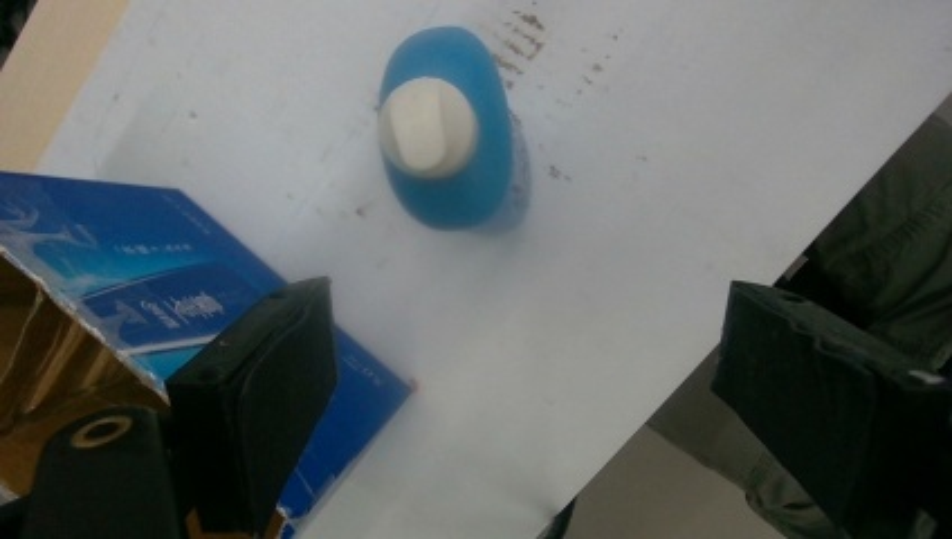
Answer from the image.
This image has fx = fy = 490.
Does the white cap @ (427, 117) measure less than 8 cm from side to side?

Yes

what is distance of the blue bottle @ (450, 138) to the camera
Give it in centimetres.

The depth is 15.5 cm.

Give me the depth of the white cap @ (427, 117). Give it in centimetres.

That's 15.3 cm.

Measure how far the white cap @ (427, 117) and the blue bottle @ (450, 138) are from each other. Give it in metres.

~0.009 m

